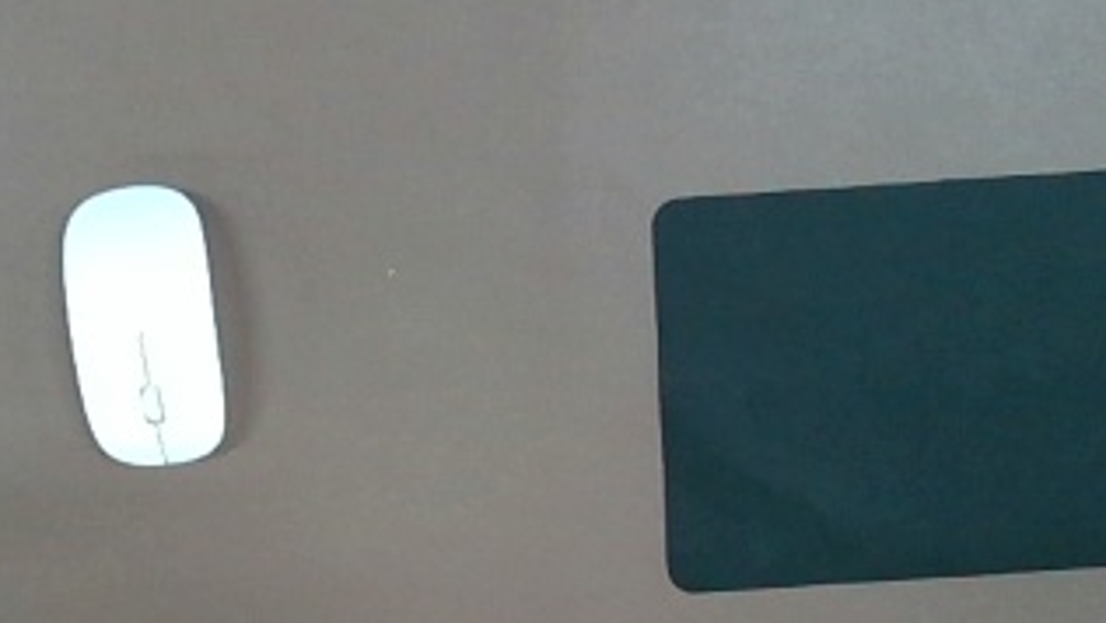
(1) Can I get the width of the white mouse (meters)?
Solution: approximately 0.059 meters
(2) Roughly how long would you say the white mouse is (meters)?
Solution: approximately 0.114 meters
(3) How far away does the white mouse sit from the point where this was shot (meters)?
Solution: approximately 0.545 meters
